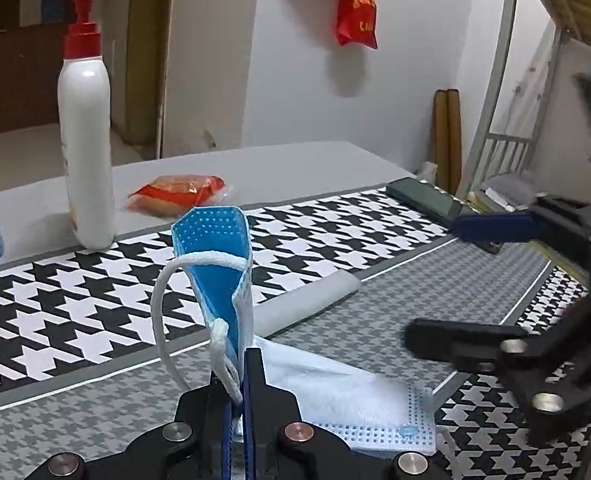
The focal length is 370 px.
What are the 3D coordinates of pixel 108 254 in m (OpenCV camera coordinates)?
(-0.142, 0.010, 0.253)

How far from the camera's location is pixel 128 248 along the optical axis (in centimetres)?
26.5

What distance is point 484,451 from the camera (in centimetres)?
16.8

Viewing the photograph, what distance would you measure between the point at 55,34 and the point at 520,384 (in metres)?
3.819

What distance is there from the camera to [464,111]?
2.153 metres

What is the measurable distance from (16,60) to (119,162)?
1758 mm

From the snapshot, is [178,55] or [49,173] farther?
[49,173]

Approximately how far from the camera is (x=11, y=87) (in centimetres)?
243.7

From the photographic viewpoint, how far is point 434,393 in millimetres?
202

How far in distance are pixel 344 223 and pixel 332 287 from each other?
12.4 centimetres

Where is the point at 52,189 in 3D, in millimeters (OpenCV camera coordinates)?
(-252, -59, 323)

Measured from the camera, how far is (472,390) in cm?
20.8

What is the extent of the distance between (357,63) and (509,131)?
1.135m

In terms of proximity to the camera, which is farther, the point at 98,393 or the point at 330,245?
the point at 330,245

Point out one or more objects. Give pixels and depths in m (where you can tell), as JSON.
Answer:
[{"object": "houndstooth mat", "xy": [90, 404], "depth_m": 0.149}, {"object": "blue face mask", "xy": [218, 267]}]

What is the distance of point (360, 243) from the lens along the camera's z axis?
1.104 ft

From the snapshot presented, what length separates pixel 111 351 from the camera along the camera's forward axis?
0.181 metres
